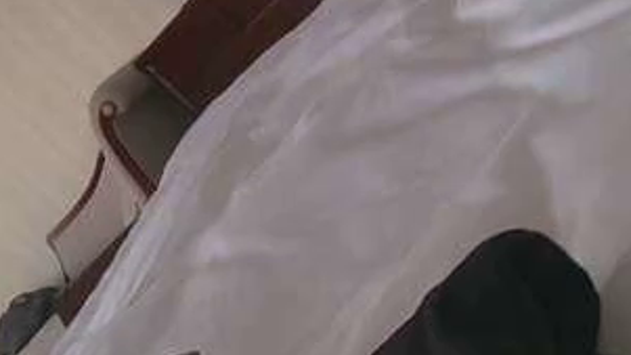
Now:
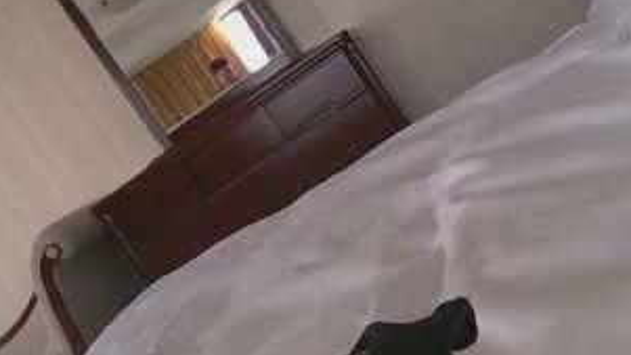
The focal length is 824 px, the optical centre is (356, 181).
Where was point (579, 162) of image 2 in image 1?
out of view
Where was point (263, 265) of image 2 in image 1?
[306, 48]
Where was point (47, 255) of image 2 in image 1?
[103, 113]
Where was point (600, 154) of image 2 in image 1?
out of view
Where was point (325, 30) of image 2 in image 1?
out of view
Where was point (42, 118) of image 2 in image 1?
out of view
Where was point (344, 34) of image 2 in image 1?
out of view
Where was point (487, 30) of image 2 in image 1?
out of view
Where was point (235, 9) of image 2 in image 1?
out of view
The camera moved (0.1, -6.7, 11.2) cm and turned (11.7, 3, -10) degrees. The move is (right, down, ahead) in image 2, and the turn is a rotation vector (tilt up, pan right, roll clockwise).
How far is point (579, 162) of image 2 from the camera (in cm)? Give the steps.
In image 1: out of view, so can't triangulate
Depth by eye ~ 56.8 cm
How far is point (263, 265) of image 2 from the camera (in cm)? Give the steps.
In image 1: (306, 48)
Lens distortion: small
Without the rotation = (306, 48) rotated by (-11.7, -3, 10) degrees = (273, 206)
Disparity in y = 206 - 265 = -59 px
Pixels from centre = 206 - 181 = 25 px
Depth = (focal length * move down - pixels from centre * move ahead) / disparity = (824 * (-6.7) - 25 * 11.2) / (-59) = (-5520.8 - 280) / (-59) = -5800.8 / (-59) = 98.3 cm
